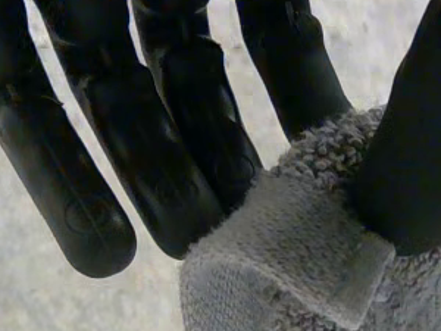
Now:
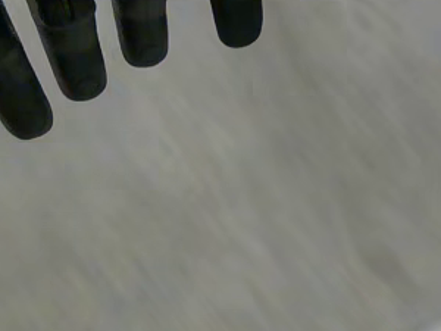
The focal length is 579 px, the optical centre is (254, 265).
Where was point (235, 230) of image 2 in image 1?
[165, 274]
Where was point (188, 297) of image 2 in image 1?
out of view
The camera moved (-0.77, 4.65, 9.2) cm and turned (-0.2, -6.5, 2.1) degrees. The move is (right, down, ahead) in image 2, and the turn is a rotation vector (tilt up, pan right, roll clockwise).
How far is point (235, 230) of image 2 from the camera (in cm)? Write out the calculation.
Match in image 1: (165, 274)
Lens distortion: small
Without the rotation = (165, 274) rotated by (0.2, 6.5, -2.1) degrees = (232, 274)
Parallax in y = 274 - 230 = 44 px
Pixels from centre = 274 - 265 = 9 px
Depth = (focal length * move down - pixels from centre * move ahead) / parallax = (579 * 4.65 - 9 * 9.2) / 44 = (2692.35 - 82.8) / 44 = 2609.55 / 44 = 59.3 cm
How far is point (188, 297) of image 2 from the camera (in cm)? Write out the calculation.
Match in image 1: out of view, so can't triangulate
Depth by eye ~ 58.6 cm
